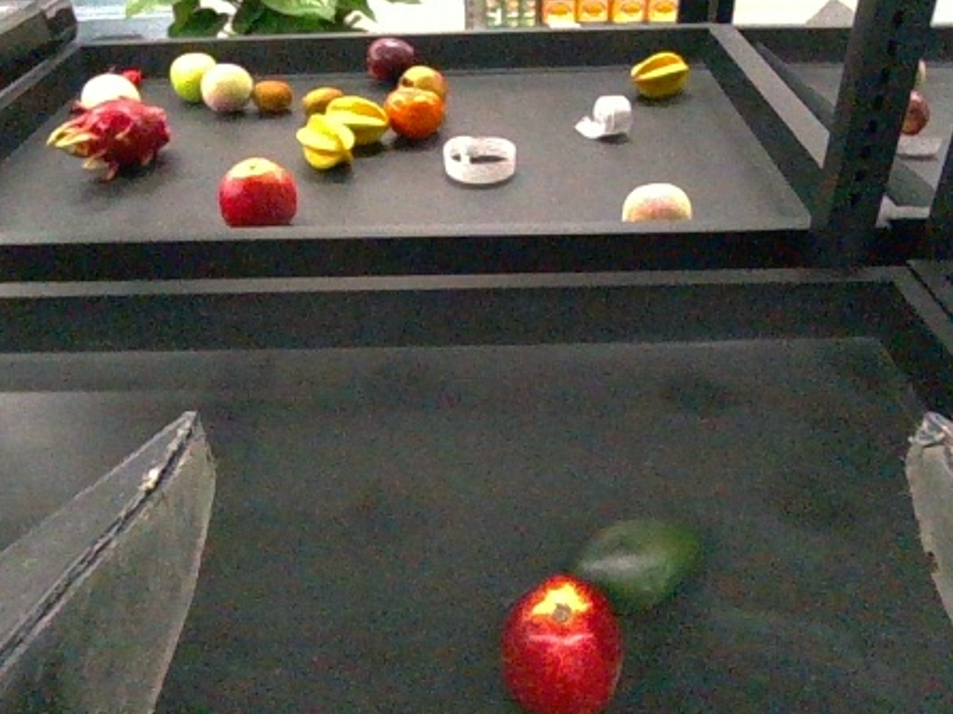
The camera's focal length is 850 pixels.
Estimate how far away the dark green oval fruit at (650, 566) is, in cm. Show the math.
Actual span ~ 5.9 cm
Edge pixels: (608, 529), (677, 589)
Span in pixels = sqrt((677 - 608)**2 + (589 - 529)**2) = 91 px
Distance = focal length * actual span / span in pixels = 850 * 5.9 / 91 = 55.1 cm
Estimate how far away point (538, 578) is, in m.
0.607
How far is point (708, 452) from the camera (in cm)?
71.3
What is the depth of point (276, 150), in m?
1.294
